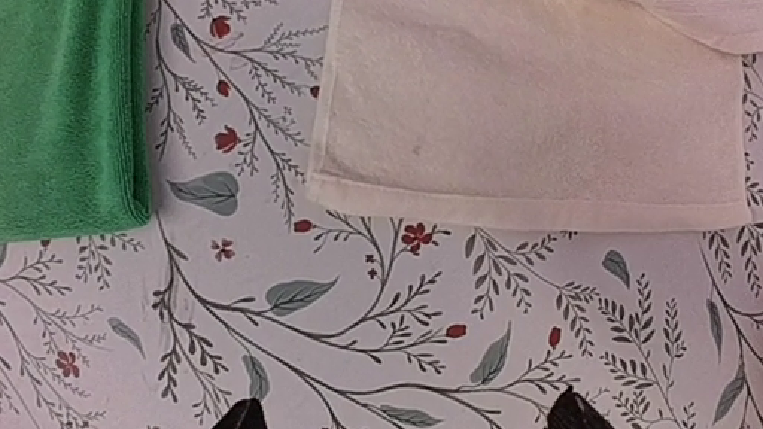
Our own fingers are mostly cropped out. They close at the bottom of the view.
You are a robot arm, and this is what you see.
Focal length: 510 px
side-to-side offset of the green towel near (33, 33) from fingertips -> Left: 0.181 metres
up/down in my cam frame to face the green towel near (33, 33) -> Up
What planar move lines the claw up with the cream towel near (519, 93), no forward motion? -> Right: 0.057 metres / up: 0.015 metres
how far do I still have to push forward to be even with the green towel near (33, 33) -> About 0.145 metres
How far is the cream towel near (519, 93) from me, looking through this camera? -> About 0.242 metres
